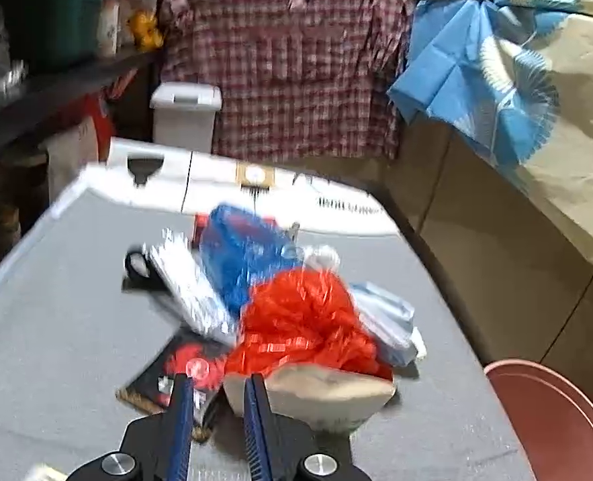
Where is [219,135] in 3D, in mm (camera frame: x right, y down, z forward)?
(-244, -350, 1315)

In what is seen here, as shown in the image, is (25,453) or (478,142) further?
(478,142)

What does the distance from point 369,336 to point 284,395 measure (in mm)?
97

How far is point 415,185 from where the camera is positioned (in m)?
1.23

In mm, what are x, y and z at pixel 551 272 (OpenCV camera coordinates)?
(465, 44, 641)

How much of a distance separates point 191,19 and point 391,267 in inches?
40.27

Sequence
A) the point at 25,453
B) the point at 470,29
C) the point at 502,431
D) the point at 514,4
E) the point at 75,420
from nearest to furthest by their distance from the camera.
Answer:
1. the point at 25,453
2. the point at 75,420
3. the point at 502,431
4. the point at 514,4
5. the point at 470,29

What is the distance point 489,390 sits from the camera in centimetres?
32.4

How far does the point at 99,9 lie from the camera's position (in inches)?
24.24

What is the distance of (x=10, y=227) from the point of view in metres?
0.48

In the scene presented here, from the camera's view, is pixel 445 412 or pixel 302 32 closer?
pixel 445 412

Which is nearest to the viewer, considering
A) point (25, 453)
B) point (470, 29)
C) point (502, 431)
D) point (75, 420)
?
point (25, 453)

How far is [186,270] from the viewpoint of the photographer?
340 mm

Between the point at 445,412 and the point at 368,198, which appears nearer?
the point at 445,412

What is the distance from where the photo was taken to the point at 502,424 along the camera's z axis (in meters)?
0.29

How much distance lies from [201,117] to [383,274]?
796mm

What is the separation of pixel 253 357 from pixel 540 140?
25.27 inches

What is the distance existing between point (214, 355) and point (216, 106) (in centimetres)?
89.6

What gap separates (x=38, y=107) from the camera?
39.3cm

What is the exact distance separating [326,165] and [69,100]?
3.509 ft

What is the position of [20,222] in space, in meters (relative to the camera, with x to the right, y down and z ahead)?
(-0.448, -0.040, 0.569)

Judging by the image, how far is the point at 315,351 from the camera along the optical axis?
260 millimetres

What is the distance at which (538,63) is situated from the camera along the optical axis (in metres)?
0.61
